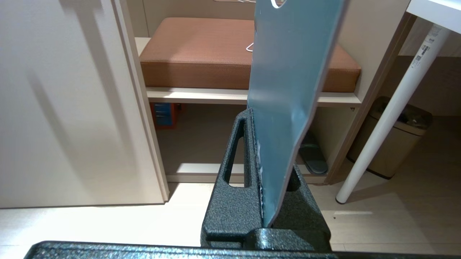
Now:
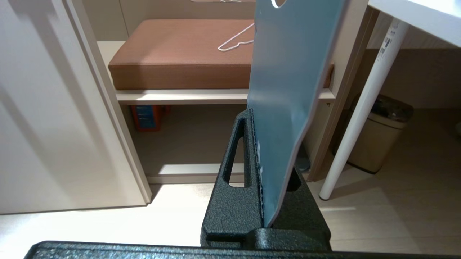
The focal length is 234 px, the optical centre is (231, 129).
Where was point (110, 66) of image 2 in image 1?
[140, 62]
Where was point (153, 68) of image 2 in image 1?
[182, 67]
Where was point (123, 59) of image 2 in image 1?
[151, 56]
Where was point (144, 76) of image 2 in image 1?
[172, 74]
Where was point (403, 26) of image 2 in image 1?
[443, 34]
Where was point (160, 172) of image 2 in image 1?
[178, 171]
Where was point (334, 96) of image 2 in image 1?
[360, 101]
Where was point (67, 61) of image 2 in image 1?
[105, 57]
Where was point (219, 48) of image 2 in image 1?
[247, 48]
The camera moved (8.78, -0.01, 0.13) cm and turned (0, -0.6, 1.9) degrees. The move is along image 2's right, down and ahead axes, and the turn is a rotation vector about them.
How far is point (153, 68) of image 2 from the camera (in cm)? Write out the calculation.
In image 1: (182, 67)
Lens distortion: small
Without the rotation = (182, 67) rotated by (0, 0.6, -1.9) degrees = (183, 69)
Parallax in x = 183 - 153 = 30 px
Pixels from centre = 183 - 231 = -48 px
Depth = (focal length · move right - pixels from centre · move ahead) / parallax = (234 · 8.78 - (-48) · 0.13) / 30 = (2054.52 - (-6.24)) / 30 = 2060.76 / 30 = 68.7 cm
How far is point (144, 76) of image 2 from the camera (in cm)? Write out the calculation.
In image 1: (172, 74)
Lens distortion: small
Without the rotation = (172, 74) rotated by (0, 0.6, -1.9) degrees = (173, 76)
Parallax in x = 173 - 144 = 29 px
Pixels from centre = 173 - 231 = -58 px
Depth = (focal length · move right - pixels from centre · move ahead) / parallax = (234 · 8.78 - (-58) · 0.13) / 29 = (2054.52 - (-7.54)) / 29 = 2062.06 / 29 = 71.1 cm
